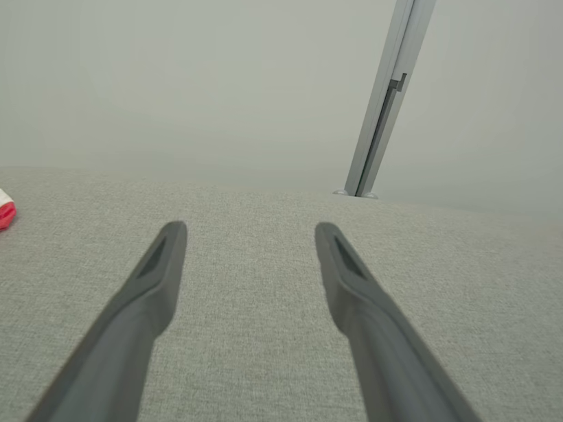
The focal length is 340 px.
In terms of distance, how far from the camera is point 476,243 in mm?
391

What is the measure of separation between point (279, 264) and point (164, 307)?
0.22 meters

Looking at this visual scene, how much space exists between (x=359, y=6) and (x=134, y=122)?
0.49 m

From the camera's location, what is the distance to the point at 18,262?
0.839ft

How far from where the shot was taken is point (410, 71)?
66.1cm

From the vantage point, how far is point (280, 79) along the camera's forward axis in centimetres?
65.3

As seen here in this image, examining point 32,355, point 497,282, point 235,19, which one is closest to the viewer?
point 32,355

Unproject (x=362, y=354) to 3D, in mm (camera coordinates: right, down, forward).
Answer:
(17, 30, 72)

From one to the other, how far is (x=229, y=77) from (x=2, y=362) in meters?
0.58

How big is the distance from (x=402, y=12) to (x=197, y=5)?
37.0 cm

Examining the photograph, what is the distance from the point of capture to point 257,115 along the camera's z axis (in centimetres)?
68.7

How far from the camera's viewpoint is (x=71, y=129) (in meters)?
0.69

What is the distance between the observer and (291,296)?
265 mm

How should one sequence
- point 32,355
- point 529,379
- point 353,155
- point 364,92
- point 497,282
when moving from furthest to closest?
point 353,155, point 364,92, point 497,282, point 529,379, point 32,355

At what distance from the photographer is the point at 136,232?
31.1 cm

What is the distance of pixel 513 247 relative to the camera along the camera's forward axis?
398 mm

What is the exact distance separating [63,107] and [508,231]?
812 millimetres

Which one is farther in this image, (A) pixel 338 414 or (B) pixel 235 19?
(B) pixel 235 19

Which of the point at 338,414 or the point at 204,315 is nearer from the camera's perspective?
the point at 338,414

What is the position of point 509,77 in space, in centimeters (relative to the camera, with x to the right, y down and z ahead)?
(44.3, -26.2, 66.9)

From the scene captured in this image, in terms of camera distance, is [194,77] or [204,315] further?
[194,77]

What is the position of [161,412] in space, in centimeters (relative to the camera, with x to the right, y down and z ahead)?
(-6.6, 11.1, 17.9)

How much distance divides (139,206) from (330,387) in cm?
26.3
